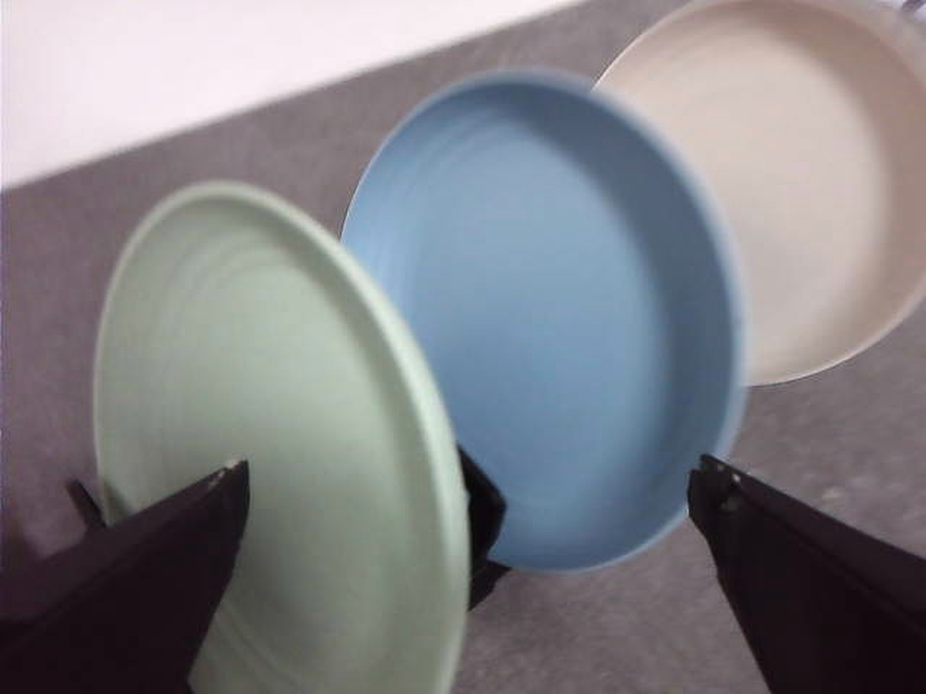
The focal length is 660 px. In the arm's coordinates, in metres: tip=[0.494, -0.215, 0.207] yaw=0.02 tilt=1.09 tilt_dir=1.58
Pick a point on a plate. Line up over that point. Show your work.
Plate: at (544, 246)
Where the gripper would land: (468, 570)
Gap right in the picture ~ 0.032 m
Gap up in the picture ~ 0.150 m
Picture right, in the arm's axes = (cos(yaw), sin(yaw)) = (cos(0.02), sin(0.02)) = (1.000, 0.020)
Picture up, in the arm's axes = (-sin(yaw), cos(yaw)) = (-0.020, 1.000)
Move = gap right * picture right + gap up * picture up = 0.032 * (1.000, 0.020) + 0.150 * (-0.020, 1.000) = (0.029, 0.151) m
Target = tip + move = (0.494, -0.215) + (0.029, 0.151) = (0.523, -0.064) m
Distance to move = sqrt(0.029**2 + 0.151**2) = 0.154 m
Already lined up (within 0.02 m)? 0.154 >= 0.02, so no
